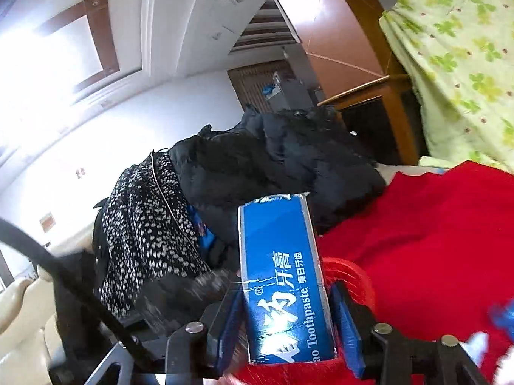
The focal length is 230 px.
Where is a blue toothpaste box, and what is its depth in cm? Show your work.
Position in the image: (285, 280)
Endpoints: (242, 283), (322, 276)
Size in the image = √((322 - 242)² + (283 - 276)²) = 80 px
Actual size ≈ 3.9 cm
Depth = focal length × actual size / size in the image = 230 × 3.9 / 80 = 11.2 cm
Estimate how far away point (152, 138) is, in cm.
339.4
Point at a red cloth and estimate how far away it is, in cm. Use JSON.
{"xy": [470, 228], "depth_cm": 43.0}
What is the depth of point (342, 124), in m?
1.048
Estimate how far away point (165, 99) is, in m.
3.440
